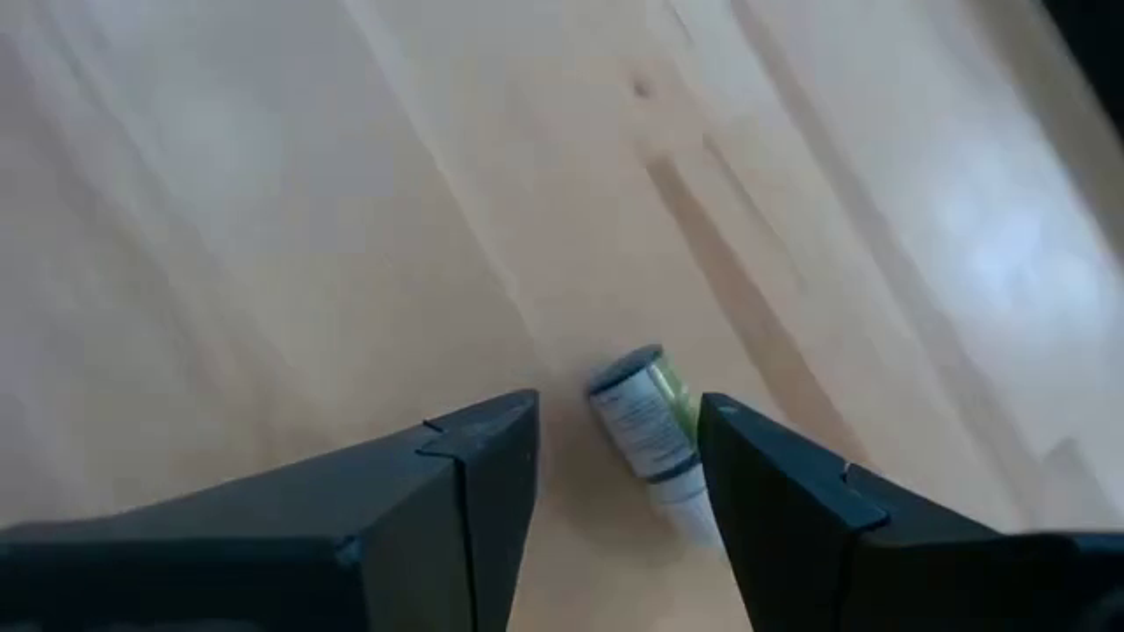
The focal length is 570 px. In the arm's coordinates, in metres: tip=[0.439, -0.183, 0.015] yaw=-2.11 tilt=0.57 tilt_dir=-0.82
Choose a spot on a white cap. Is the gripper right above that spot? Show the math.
White cap: at (680, 499)
Going straight down, the gripper lands at: (624, 416)
Offset right in the image ≈ 0.012 m
Offset up in the image ≈ -0.017 m
Image right, in the arm's axes = (cos(yaw), sin(yaw)) = (cos(-2.11), sin(-2.11)) = (-0.513, -0.858)
Image up, in the arm's axes = (-sin(yaw), cos(yaw)) = (0.858, -0.513)
Move = offset right · image right + offset up · image up = 0.012 · (-0.513, -0.858) + (-0.017) · (0.858, -0.513) = (-0.021, -0.002) m
Target = tip + move = (0.439, -0.183) + (-0.021, -0.002) = (0.418, -0.185) m
Distance to move = √((-0.021)² + (-0.002)²) = 0.021 m
Lined up (within 0.02 m)? 0.021 ≥ 0.02, so no
